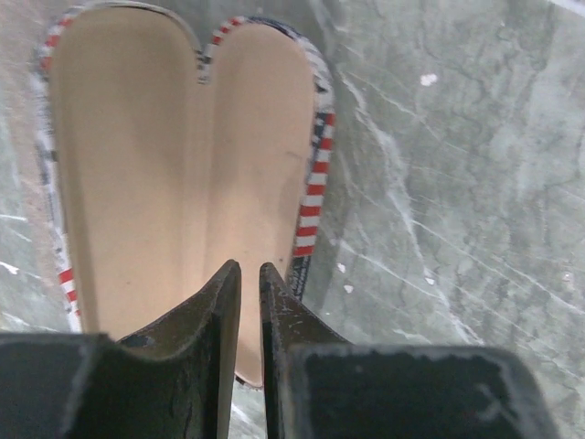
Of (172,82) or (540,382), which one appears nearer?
(172,82)

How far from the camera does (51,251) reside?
0.844 ft

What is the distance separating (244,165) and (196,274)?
0.07 m

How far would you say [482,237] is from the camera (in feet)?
0.50

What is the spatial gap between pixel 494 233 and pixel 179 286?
14.5 cm

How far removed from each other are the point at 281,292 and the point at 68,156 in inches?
3.11

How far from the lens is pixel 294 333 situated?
0.265ft

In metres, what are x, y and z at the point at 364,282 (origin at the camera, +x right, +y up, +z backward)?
(0.032, -0.028, -0.178)

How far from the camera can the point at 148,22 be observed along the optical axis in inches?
4.92

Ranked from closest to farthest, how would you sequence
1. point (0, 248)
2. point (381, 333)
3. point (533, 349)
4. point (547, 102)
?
point (547, 102) < point (533, 349) < point (381, 333) < point (0, 248)

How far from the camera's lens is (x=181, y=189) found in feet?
0.57

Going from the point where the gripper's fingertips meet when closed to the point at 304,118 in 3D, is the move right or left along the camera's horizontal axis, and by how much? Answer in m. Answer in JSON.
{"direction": "right", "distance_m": 0.021}

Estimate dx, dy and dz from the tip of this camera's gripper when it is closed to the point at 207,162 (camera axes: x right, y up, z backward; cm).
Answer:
(-2.1, 4.3, -2.1)

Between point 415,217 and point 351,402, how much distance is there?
0.440ft

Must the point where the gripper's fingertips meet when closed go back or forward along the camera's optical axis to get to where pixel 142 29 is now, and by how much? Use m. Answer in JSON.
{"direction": "back", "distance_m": 0.024}

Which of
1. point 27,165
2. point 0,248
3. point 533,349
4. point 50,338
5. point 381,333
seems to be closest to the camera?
point 50,338

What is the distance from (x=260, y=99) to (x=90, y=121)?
0.193ft

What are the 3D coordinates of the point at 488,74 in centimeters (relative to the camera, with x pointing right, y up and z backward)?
(6.2, 4.6, -12.9)

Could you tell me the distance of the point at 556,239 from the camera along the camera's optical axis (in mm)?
143

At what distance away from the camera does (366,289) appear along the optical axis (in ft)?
0.59

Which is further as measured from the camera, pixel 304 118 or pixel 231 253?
pixel 231 253

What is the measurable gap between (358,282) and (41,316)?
26.4 centimetres

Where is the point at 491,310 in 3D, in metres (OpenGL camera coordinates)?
(0.079, -0.036, -0.163)

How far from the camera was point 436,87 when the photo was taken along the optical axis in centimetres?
13.6

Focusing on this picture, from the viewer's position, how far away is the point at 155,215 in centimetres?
16.9

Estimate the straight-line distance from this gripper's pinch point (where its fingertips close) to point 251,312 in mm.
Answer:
53
